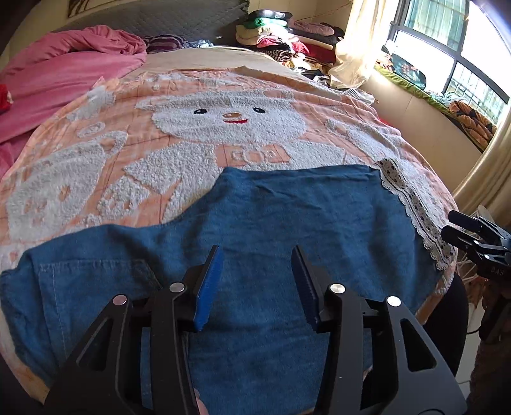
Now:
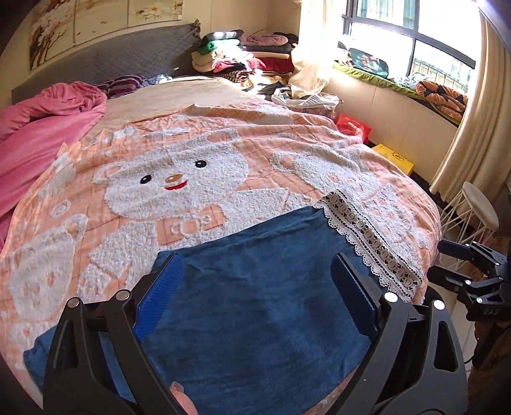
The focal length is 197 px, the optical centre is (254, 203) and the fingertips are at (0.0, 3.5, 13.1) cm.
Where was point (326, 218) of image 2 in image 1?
[381, 179]
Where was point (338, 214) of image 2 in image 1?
[390, 179]
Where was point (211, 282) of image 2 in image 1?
[284, 207]
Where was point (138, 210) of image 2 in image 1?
[194, 133]
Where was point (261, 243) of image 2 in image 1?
[331, 182]
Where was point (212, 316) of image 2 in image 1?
[287, 241]
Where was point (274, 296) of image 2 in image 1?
[346, 232]
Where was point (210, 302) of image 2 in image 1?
[284, 228]
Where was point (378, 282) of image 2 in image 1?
[423, 244]
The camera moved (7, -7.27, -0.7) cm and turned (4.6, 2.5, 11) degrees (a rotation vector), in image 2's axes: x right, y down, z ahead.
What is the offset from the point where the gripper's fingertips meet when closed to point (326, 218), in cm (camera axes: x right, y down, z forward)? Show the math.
Match in image 1: (381, 179)
Lens distortion: too large to triangulate
Estimated depth ≈ 27.1 cm
Right of the camera ≈ 10.4 cm
Down from the camera ≈ 2.2 cm
Offset = (right, down, depth) − fingertips = (10.4, 2.2, 27.1) − (0.0, 3.5, 13.1) = (10.4, -1.3, 14.0) cm
Between the fingers? no
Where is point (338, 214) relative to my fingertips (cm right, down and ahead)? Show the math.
Match in image 1: (390, 179)
Lens distortion: too large to triangulate
Estimated depth ≈ 27.4 cm
Right of the camera ≈ 12.5 cm
Down from the camera ≈ 1.6 cm
Offset = (right, down, depth) − fingertips = (12.5, 1.6, 27.4) − (0.0, 3.5, 13.1) = (12.5, -1.9, 14.3) cm
Between the fingers? no
